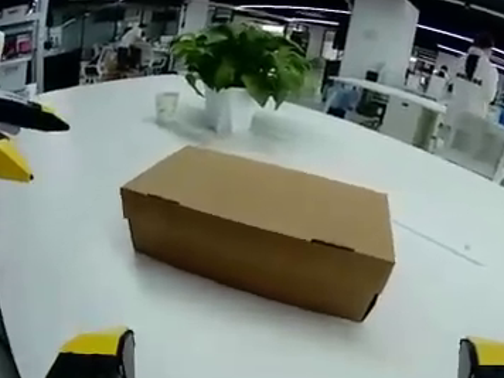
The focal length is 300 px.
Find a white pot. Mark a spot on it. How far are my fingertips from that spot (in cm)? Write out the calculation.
Where the fingertips would meet: at (320, 320), depth ≈ 12.8 cm
White pot: at (231, 108), depth ≈ 75.7 cm
Ahead = object depth − fingertip depth = 75.7 − 12.8 = 62.9 cm
Right of the fingertips ≈ -18.1 cm
Down from the fingertips ≈ -29.4 cm
Total distance = √(ahead² + right² + down²) = √(62.9² + (-18.1)² + (-29.4)²) = 71.8 cm
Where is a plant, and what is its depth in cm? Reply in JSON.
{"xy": [231, 55], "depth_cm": 65.9}
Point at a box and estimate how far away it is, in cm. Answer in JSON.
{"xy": [285, 235], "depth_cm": 26.8}
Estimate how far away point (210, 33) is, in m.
0.603
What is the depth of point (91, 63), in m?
3.956
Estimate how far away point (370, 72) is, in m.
4.983
